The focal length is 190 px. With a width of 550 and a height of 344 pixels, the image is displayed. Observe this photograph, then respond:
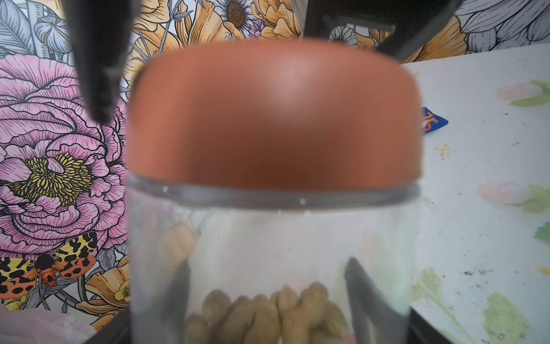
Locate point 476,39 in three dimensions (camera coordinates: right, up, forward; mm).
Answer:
(462, 264, 428)

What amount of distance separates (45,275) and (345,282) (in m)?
0.553

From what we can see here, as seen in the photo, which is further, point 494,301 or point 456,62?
point 456,62

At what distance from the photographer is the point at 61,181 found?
349 mm

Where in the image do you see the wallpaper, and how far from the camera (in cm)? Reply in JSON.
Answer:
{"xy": [60, 149], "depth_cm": 34.1}

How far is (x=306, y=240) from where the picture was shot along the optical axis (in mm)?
68

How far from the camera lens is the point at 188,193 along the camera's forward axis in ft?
0.238

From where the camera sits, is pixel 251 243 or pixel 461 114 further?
pixel 461 114

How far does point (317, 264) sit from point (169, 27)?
1.684 feet

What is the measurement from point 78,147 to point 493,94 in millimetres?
740

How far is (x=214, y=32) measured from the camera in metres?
0.467

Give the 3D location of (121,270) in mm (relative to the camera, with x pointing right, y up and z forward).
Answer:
(-332, -220, 434)

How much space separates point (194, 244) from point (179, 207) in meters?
0.019

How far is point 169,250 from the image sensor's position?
7.1 cm

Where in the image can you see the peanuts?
[268,313]

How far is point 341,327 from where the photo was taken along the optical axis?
0.048m

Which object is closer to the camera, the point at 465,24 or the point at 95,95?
the point at 95,95

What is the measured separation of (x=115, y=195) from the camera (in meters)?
0.403

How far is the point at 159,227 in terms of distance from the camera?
0.084m

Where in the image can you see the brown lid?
[274, 119]

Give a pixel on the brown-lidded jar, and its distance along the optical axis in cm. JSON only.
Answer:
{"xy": [268, 230], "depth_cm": 6.6}
